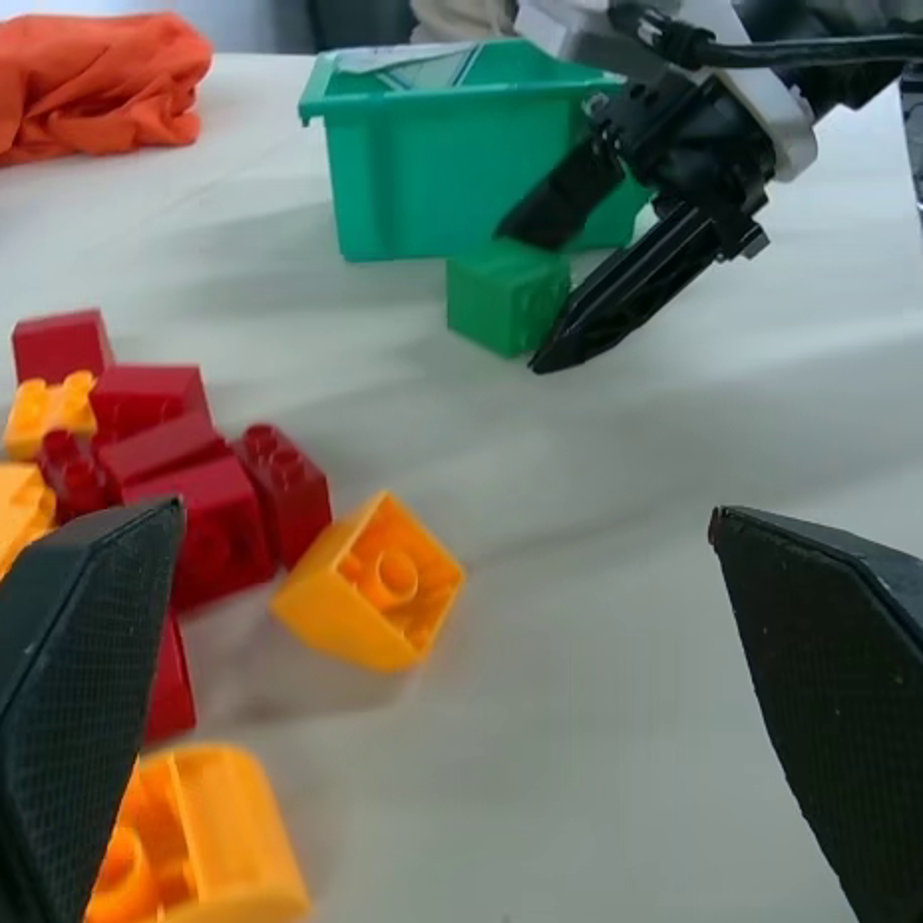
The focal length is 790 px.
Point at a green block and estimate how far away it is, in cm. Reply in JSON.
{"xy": [508, 299], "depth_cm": 30.8}
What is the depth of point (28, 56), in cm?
57.0
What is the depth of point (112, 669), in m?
0.076
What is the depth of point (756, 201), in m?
0.273
